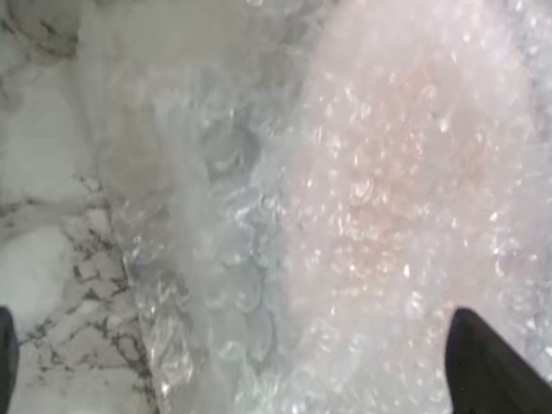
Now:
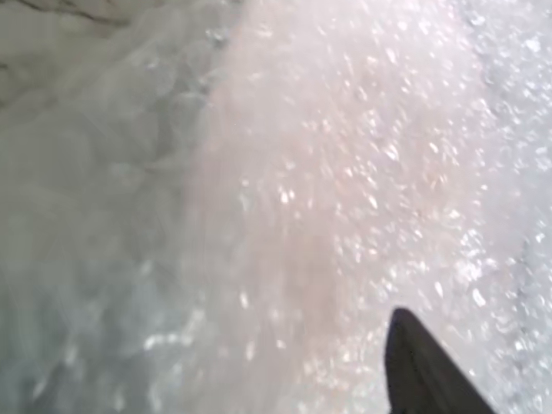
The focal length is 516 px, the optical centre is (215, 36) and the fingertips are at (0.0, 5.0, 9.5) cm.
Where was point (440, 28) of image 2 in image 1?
[497, 47]
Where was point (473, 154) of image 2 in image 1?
[513, 156]
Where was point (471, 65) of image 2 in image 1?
[521, 84]
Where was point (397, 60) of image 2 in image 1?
[458, 62]
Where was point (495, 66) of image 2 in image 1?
[542, 91]
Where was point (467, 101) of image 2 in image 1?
[513, 113]
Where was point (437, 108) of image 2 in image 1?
[486, 109]
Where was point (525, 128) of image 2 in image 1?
out of view
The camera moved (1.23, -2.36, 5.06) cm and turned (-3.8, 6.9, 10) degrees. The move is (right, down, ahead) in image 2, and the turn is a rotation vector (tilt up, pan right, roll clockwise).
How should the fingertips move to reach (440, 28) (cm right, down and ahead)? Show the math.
Same point in image 1: (497, 47)
Lens distortion: small
Corrected for the turn = (497, 47) rotated by (3.8, -6.9, -10) degrees = (417, -28)
Parallax in y = -28 - 28 = -56 px
Pixels from centre = -28 - 36 = -64 px
Depth = (focal length * move down - pixels from centre * move ahead) / parallax = (516 * (-2.36) - (-64) * 5.06) / (-56) = (-1217.76 - (-323.84)) / (-56) = -893.92 / (-56) = 16.0 cm
Right of the camera = (x - centre x) * depth / focal length = (440 - 215) * 16.0 / 516 = 7.0 cm
Down from the camera = (y - centre y) * depth / focal length = (28 - 36) * 16.0 / 516 = -0.2 cm
From the fingertips = (right, down, depth) - fingertips = (7.0, -0.2, 16.0) - (0.0, 5.0, 9.5) = (7.0, -5.2, 6.5) cm
Between the fingers? no
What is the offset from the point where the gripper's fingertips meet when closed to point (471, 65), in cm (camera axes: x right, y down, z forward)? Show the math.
Same point in image 1: (521, 84)
Lens distortion: small
Corrected for the turn = (521, 84) rotated by (3.8, -6.9, -10) degrees = (443, 3)
Parallax in y = 3 - 65 = -62 px
Pixels from centre = 3 - 36 = -33 px
Depth = (focal length * move down - pixels from centre * move ahead) / parallax = (516 * (-2.36) - (-33) * 5.06) / (-62) = (-1217.76 - (-166.98)) / (-62) = -1050.78 / (-62) = 16.9 cm
Right of the camera = (x - centre x) * depth / focal length = (471 - 215) * 16.9 / 516 = 8.4 cm
Down from the camera = (y - centre y) * depth / focal length = (65 - 36) * 16.9 / 516 = 0.9 cm
From the fingertips = (right, down, depth) - fingertips = (8.4, 0.9, 16.9) - (0.0, 5.0, 9.5) = (8.4, -4.1, 7.4) cm
Between the fingers? no
